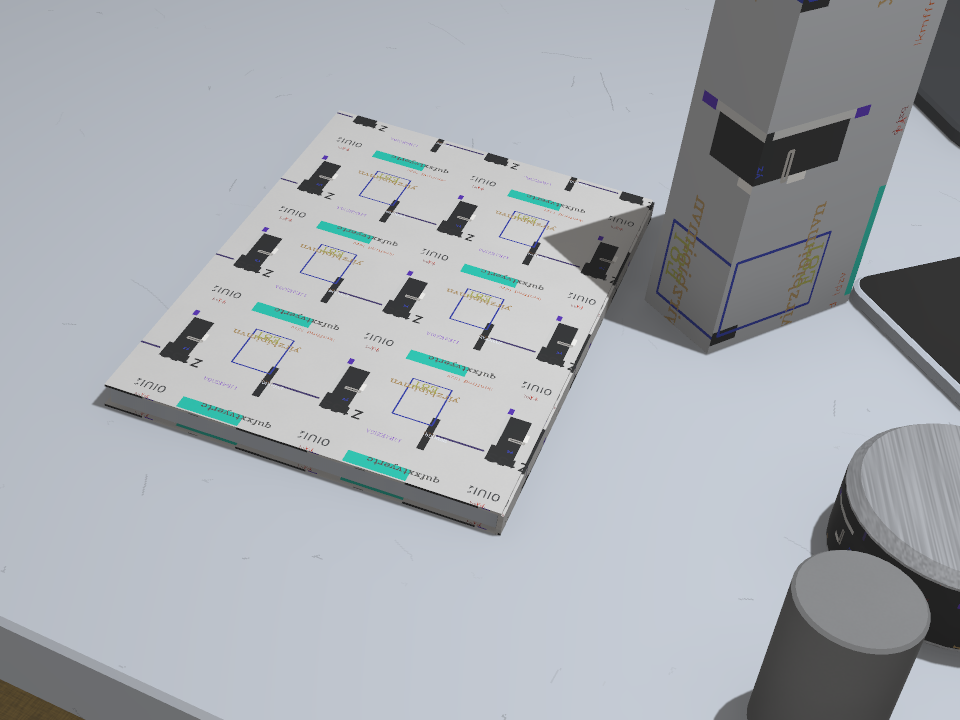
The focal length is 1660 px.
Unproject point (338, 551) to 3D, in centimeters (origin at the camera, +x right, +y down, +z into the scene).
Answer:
(-4.7, 6.4, 55.4)

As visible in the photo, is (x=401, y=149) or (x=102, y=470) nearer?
(x=102, y=470)

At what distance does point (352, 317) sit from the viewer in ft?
2.095

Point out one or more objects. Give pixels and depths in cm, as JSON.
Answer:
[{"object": "cylinder", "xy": [841, 641], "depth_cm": 47.0}]

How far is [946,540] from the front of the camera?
545 millimetres

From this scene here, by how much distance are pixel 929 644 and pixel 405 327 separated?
0.225 metres

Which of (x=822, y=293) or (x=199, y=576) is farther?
(x=822, y=293)

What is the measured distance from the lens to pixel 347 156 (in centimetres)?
72.9

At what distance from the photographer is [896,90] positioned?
0.635 metres

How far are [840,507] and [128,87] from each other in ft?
1.289

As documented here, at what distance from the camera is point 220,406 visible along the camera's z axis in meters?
0.588

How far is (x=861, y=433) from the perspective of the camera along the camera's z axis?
63.9 cm

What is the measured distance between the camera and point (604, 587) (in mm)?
557

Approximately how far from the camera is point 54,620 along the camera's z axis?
515 mm

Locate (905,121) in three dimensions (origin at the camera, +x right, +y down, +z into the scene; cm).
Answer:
(16.7, -9.4, 65.2)

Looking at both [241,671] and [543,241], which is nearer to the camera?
[241,671]

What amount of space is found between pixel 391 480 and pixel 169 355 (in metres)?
0.099
